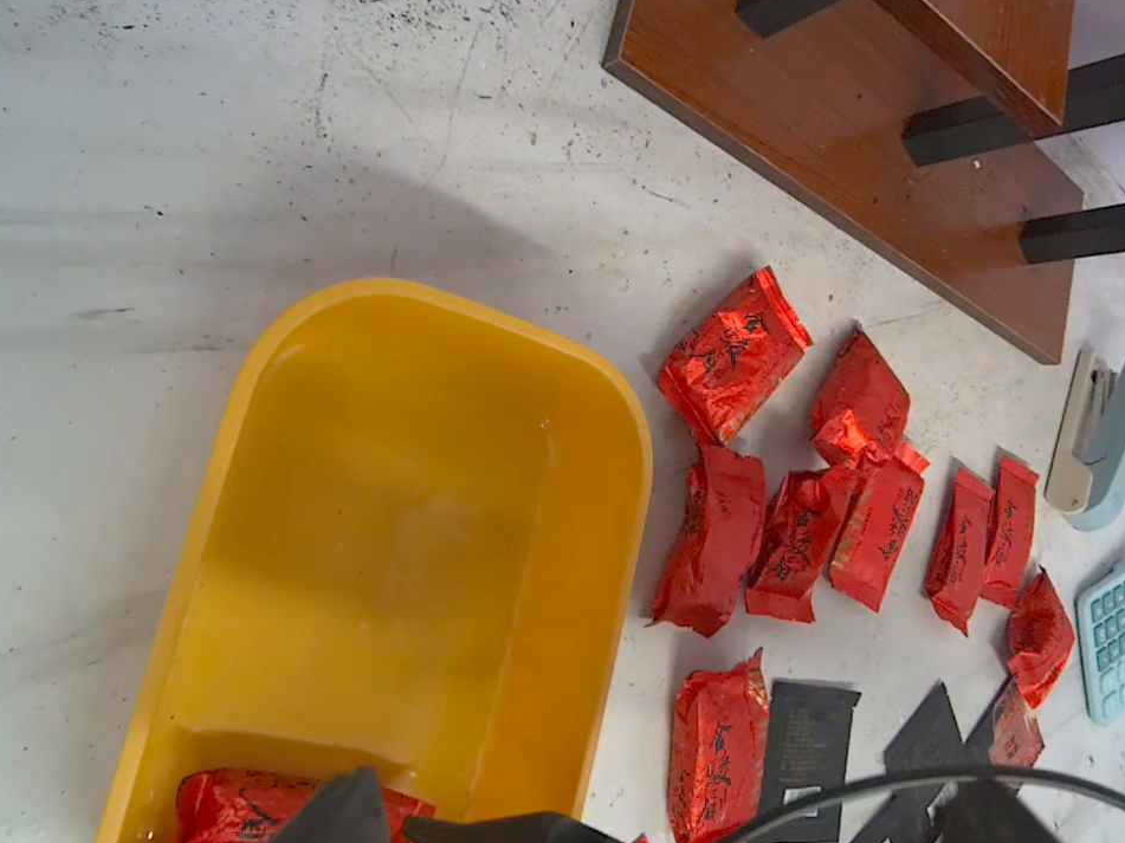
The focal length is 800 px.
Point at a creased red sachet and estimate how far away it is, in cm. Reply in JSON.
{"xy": [815, 497], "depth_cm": 46.7}
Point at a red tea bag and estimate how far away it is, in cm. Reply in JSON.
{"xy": [736, 355], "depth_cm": 43.6}
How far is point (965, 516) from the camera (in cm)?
59.1
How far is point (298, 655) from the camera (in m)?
0.316
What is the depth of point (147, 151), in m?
0.291
